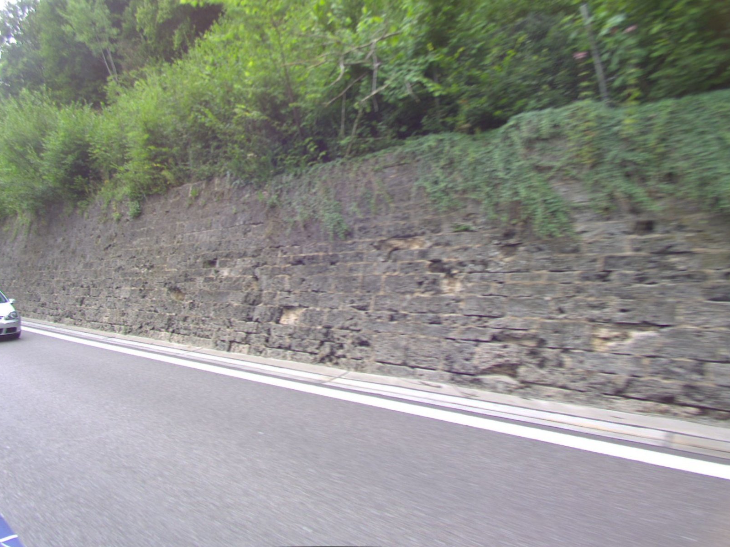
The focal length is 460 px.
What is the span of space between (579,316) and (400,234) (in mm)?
2753

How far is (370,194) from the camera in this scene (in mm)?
7528

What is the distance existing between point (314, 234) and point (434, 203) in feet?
7.87

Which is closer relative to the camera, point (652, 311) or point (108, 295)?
point (652, 311)

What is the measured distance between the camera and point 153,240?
11.9m

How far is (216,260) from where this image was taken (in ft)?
32.0

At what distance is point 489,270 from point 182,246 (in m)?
7.77

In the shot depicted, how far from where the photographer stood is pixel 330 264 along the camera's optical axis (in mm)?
7659

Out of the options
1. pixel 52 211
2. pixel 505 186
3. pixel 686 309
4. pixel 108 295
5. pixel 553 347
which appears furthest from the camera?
pixel 52 211

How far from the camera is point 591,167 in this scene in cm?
555

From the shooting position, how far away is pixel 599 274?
5.28m

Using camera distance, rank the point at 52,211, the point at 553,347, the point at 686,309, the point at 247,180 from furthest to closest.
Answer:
1. the point at 52,211
2. the point at 247,180
3. the point at 553,347
4. the point at 686,309

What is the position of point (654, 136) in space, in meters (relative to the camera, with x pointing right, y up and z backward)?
(3.15, 1.45, -5.21)

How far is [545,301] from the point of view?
552 cm

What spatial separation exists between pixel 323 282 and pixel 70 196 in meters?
14.0

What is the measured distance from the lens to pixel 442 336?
6172mm

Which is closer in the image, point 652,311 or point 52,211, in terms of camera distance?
point 652,311

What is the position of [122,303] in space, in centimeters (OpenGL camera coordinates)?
(-666, -80, -1209)

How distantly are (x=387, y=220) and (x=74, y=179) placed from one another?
13.8 meters

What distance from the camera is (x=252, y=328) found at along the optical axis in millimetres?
8426

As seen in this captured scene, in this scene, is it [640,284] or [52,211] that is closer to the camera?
[640,284]

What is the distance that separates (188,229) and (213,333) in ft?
9.89

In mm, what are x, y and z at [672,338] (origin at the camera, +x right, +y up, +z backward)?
(3010, -620, -4717)
